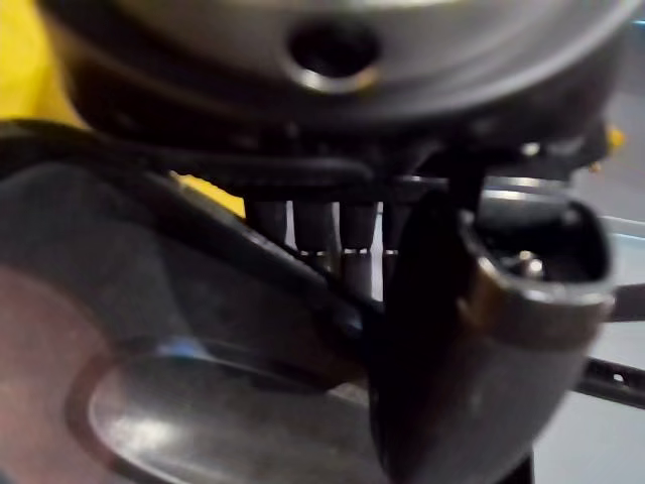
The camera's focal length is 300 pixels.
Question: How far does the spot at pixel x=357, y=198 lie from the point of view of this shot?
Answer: That's 0.087 m.

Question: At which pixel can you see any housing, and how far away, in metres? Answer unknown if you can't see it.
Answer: x=181, y=393, 0.096 m

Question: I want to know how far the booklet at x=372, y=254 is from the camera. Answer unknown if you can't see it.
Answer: unknown

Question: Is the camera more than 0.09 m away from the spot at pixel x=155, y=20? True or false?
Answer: false

